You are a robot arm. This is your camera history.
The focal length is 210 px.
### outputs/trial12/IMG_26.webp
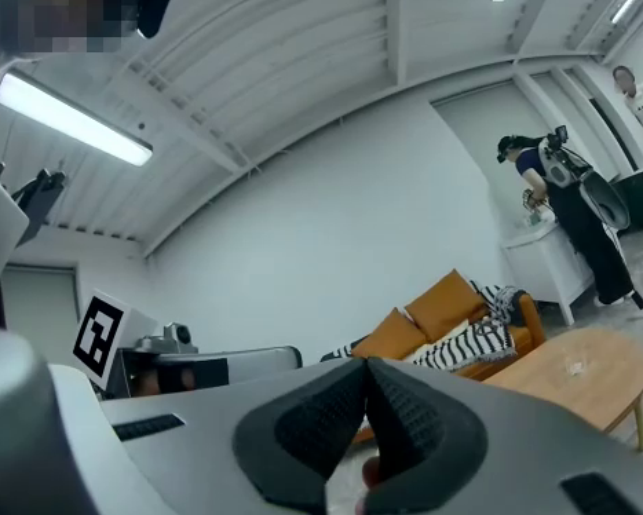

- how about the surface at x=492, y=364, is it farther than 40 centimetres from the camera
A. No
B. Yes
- B. Yes
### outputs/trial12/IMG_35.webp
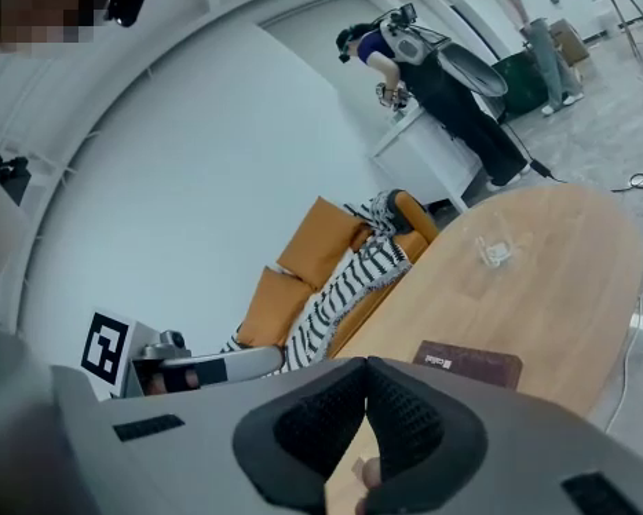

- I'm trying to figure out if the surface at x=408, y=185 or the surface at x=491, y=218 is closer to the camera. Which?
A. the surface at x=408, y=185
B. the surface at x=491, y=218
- B. the surface at x=491, y=218
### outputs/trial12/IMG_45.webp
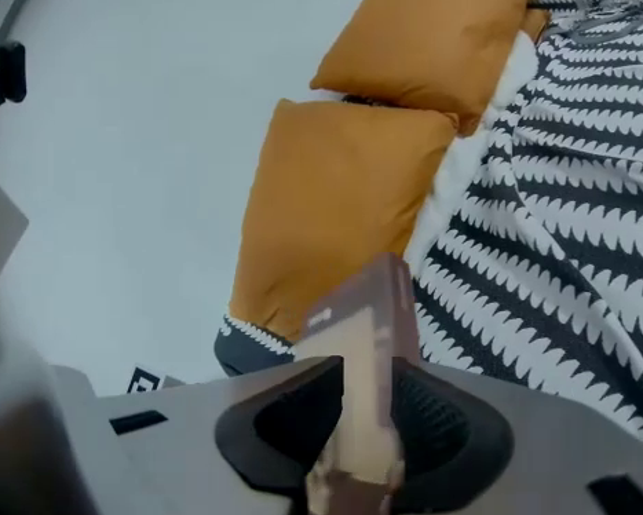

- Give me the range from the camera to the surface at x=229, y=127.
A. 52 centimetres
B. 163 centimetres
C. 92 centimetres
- A. 52 centimetres
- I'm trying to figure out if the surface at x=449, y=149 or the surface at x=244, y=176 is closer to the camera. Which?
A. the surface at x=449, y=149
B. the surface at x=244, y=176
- A. the surface at x=449, y=149
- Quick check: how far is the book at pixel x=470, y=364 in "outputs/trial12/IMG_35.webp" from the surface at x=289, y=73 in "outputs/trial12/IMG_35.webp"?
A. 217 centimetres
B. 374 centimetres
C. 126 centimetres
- A. 217 centimetres
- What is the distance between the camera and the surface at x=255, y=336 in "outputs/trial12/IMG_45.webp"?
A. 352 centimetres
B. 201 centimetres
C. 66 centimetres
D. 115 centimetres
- C. 66 centimetres
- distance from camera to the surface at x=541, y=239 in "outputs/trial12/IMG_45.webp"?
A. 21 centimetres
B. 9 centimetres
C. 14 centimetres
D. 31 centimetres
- C. 14 centimetres
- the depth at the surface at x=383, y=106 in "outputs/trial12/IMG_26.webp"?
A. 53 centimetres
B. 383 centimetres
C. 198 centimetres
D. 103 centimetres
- C. 198 centimetres
